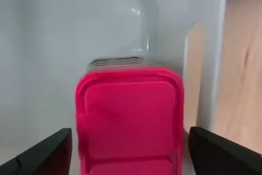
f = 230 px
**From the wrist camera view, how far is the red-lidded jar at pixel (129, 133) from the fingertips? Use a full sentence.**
Right now, the red-lidded jar at pixel (129, 133) is 0.9 centimetres from the gripper tips.

